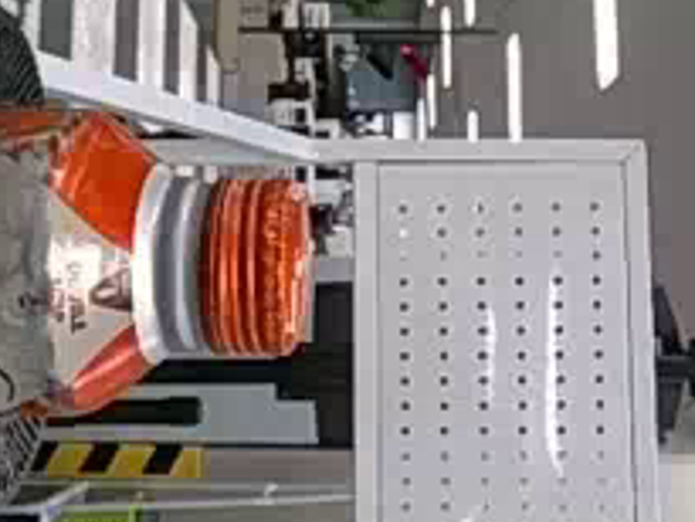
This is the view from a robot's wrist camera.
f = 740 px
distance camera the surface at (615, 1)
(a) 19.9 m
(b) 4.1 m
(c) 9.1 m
b

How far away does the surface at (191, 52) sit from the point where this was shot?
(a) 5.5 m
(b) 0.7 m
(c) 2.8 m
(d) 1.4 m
a

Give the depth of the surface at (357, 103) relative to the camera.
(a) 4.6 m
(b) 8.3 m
b

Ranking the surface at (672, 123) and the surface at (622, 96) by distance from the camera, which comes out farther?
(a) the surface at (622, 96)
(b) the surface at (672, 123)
a

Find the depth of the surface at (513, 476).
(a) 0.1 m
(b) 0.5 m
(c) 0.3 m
b

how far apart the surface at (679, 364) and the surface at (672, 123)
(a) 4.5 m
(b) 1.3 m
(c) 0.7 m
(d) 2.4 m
d

